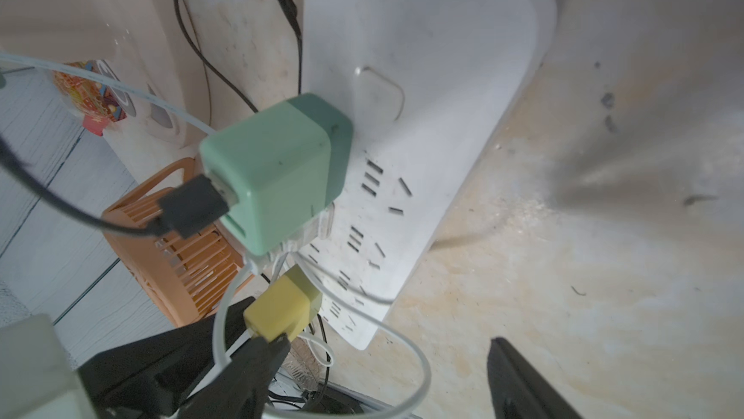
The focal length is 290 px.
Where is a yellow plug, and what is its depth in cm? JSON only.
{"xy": [283, 309], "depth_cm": 17.3}
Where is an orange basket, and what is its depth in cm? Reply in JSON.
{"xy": [183, 272], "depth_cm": 26.0}
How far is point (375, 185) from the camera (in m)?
0.111
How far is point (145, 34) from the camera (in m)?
0.185
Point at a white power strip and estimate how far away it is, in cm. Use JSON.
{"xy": [432, 17], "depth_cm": 7.1}
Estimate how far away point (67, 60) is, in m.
0.188
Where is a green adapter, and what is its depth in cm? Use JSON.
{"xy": [275, 163], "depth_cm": 8.6}
